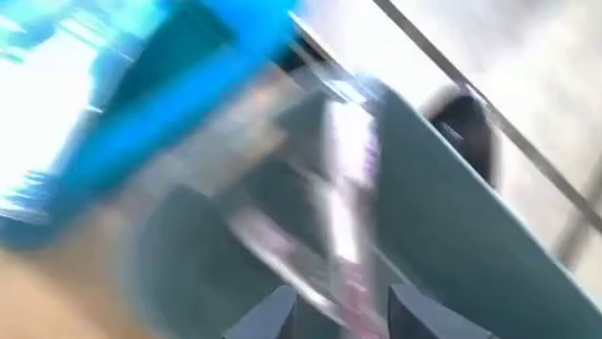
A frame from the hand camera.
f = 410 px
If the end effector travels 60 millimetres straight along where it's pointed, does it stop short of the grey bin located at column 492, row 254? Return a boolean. True
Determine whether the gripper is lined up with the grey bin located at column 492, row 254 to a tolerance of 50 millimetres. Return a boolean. False
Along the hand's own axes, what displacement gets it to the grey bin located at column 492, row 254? 79 millimetres to the right, then 27 millimetres down, then 89 millimetres forward
